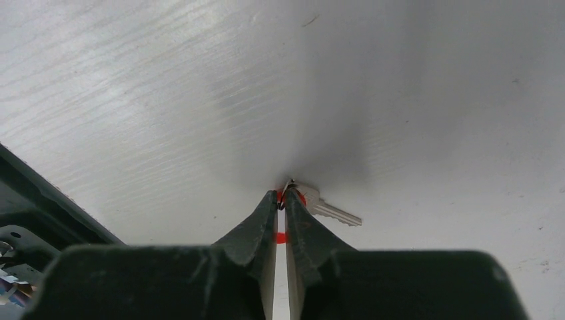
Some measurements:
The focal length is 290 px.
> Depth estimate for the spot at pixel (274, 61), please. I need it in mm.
113
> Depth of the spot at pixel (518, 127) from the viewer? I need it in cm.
12
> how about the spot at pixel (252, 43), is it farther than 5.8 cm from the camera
Yes.
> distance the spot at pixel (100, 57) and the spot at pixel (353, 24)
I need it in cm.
10
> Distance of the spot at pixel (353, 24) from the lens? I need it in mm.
102
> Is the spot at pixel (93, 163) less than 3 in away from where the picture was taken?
No.
